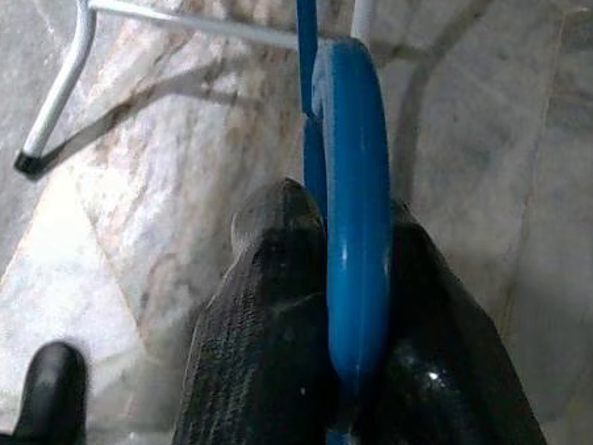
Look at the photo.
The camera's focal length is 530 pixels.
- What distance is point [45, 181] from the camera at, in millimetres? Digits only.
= 712
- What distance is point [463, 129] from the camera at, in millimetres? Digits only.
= 710
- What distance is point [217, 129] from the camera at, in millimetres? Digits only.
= 721
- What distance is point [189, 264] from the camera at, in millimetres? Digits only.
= 676
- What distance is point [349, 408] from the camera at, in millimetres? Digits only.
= 63
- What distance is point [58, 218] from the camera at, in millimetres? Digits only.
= 698
